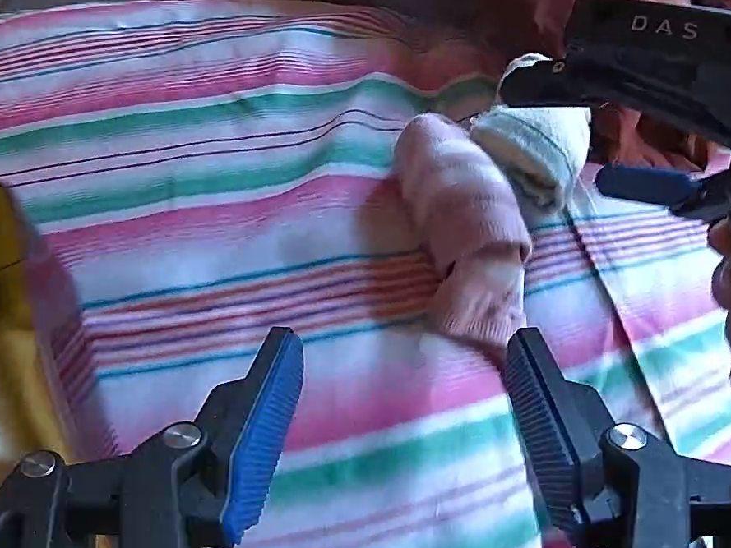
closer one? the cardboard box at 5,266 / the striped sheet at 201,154 Looks like the cardboard box.
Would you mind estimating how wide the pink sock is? That'd be about 0.043 m.
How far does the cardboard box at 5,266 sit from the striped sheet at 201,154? ~0.111 m
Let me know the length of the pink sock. Looks like 0.113 m.
